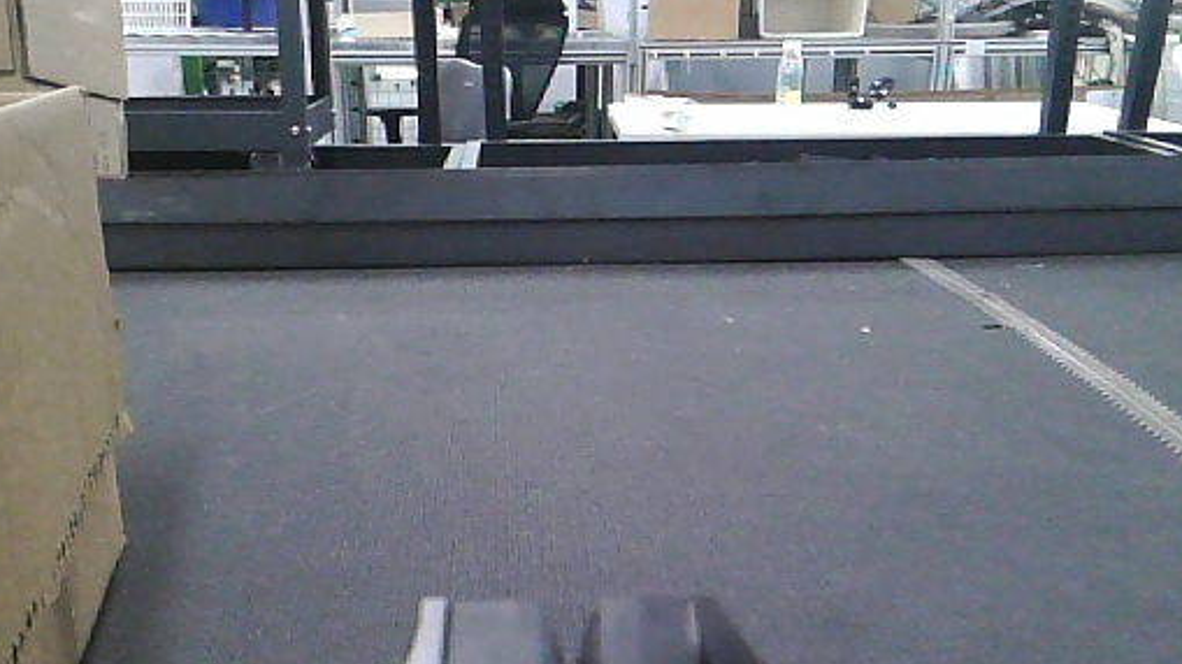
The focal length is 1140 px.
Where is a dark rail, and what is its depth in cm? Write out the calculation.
Pixel: (697, 205)
Edges: (700, 165), (702, 260)
Size in pixels = √((702 - 700)² + (260 - 165)²) = 95 px
Physical size ≈ 8.1 cm
Distance = focal length × physical size / size in pixels = 1140 × 8.1 / 95 = 97.2 cm
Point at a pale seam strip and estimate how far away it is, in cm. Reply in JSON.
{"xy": [1115, 393], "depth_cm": 68.2}
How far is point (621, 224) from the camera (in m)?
0.97
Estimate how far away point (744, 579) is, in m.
0.48
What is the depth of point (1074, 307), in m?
0.84
